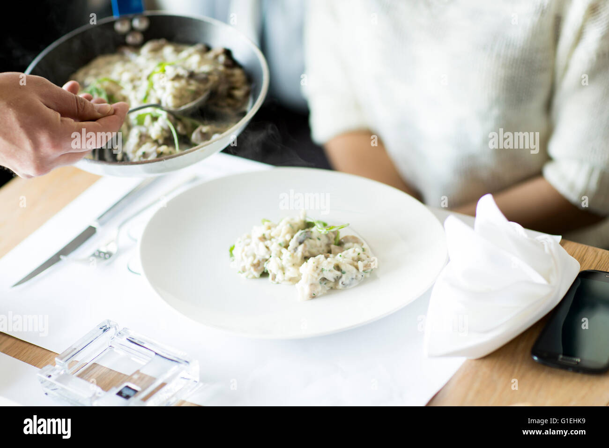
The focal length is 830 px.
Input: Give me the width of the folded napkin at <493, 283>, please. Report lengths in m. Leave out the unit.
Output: 0.138
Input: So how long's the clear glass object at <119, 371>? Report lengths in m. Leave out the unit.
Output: 0.134
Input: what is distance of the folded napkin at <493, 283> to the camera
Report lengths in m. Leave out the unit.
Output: 0.690
